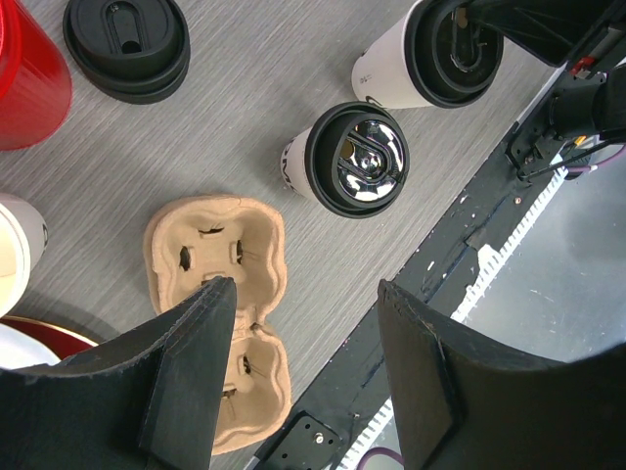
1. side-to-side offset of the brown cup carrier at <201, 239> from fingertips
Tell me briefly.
Something like 91 mm left.
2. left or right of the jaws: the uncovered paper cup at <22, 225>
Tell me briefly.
Easy: left.
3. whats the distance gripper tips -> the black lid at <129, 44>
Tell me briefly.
roughly 250 mm
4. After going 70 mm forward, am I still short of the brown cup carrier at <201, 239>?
Yep.
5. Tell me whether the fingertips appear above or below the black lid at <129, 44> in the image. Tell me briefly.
The fingertips appear below the black lid at <129, 44> in the image.
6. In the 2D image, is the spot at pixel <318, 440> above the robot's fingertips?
Nope.
